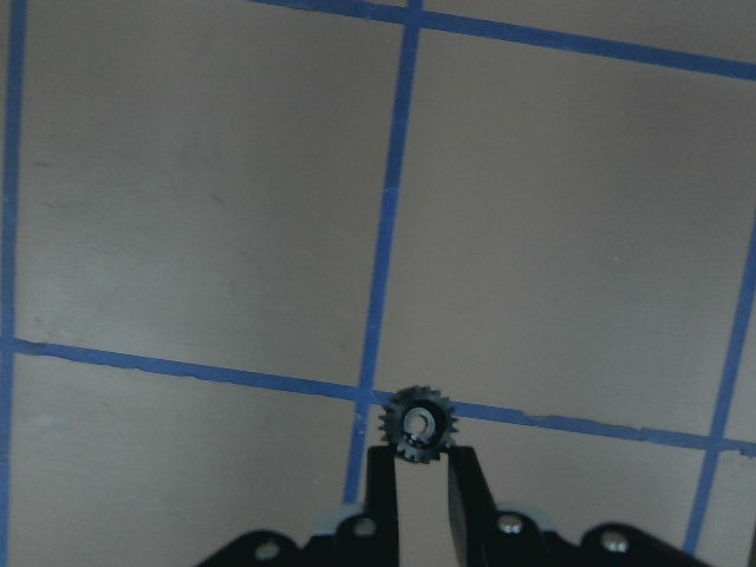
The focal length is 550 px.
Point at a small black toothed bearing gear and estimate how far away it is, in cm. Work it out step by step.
Pixel: (418, 418)
Opposite edges: (418, 386), (418, 461)
Apparent size = 461 - 386 = 75 px
Physical size: about 2.1 cm
Depth = focal length * physical size / apparent size = 550 * 2.1 / 75 = 15.4 cm
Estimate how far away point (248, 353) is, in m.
0.362
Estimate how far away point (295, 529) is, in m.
0.381
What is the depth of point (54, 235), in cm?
35.1
